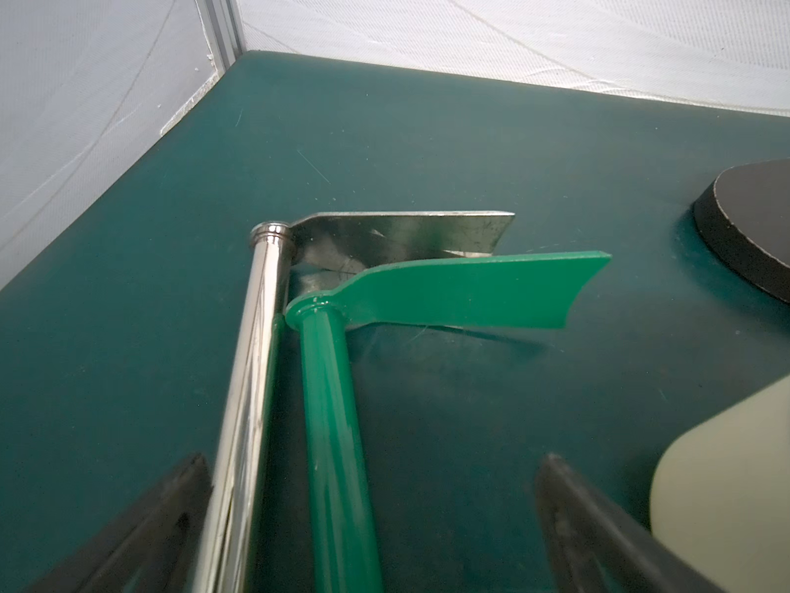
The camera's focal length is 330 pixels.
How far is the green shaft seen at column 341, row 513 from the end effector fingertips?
0.04 m

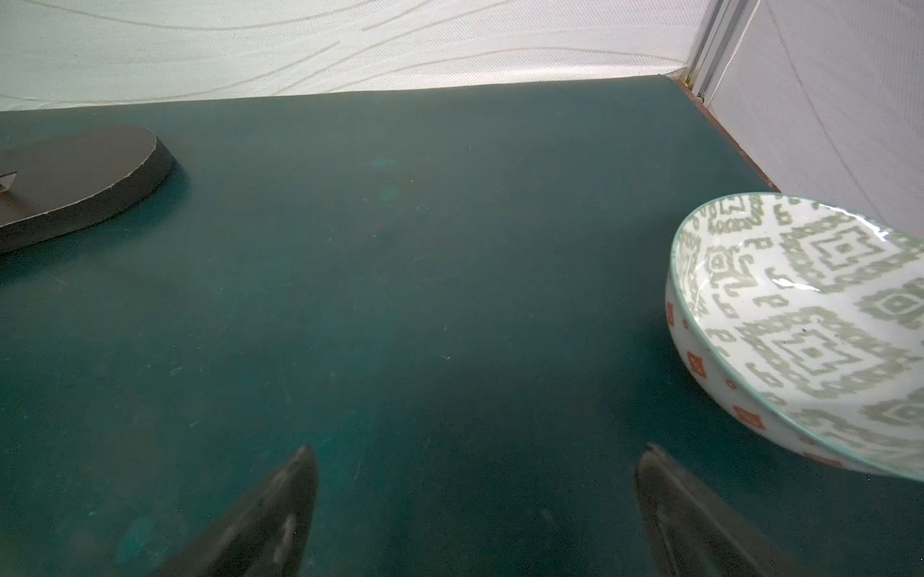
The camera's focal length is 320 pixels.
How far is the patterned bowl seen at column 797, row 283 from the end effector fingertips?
0.20 m

